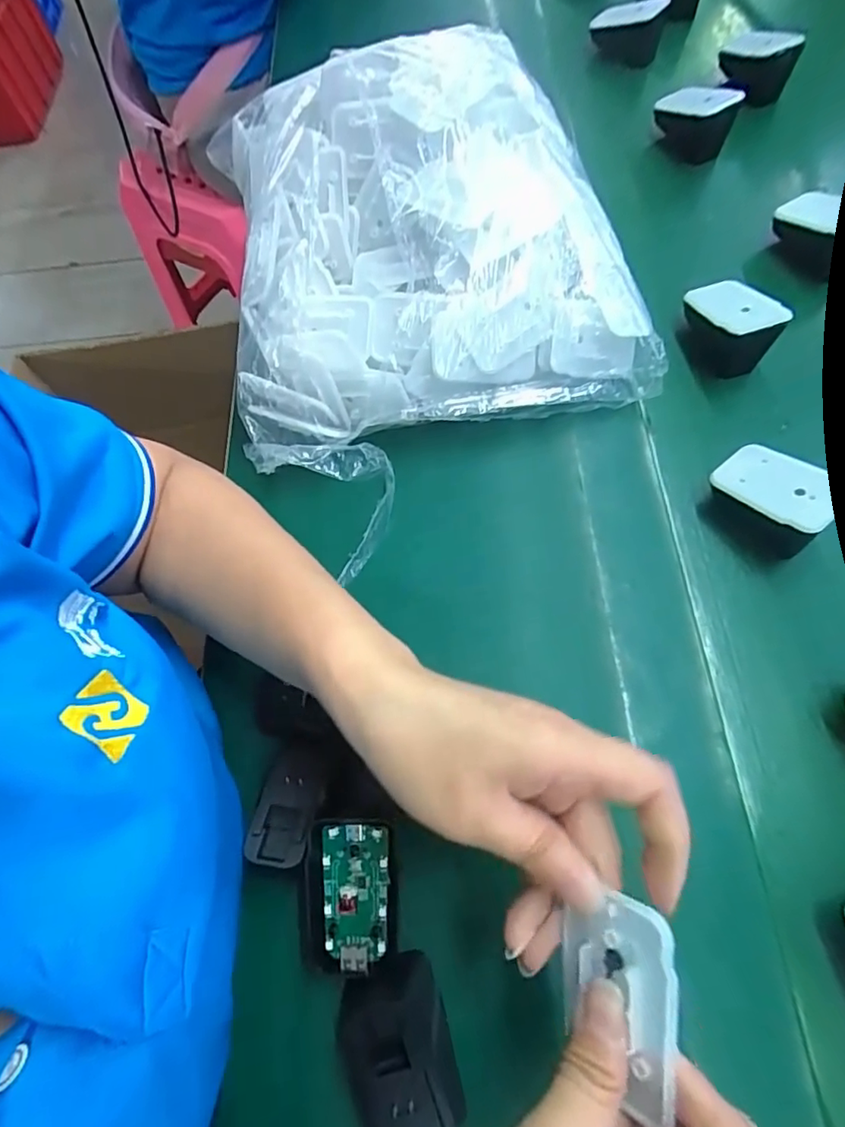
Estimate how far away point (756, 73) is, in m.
0.525
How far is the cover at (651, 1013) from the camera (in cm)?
19.2
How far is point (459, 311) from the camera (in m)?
0.330
